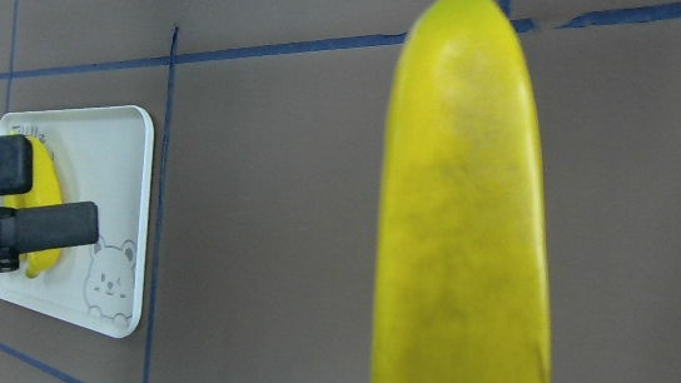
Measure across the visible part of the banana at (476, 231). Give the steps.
Real span ≈ 3.3 cm
Edge pixels: (379, 231), (543, 231)
Span in the image = 543 − 379 = 164 px
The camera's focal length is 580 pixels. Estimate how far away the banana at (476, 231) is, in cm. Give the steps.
Depth = focal length × real span / span in the image = 580 × 3.3 / 164 = 11.7 cm
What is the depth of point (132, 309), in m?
0.66
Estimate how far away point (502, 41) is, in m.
0.12
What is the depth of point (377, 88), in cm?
49.2
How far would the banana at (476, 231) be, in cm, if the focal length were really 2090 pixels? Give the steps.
Depth = focal length × real span / span in the image = 2090 × 3.3 / 164 = 42.1 cm
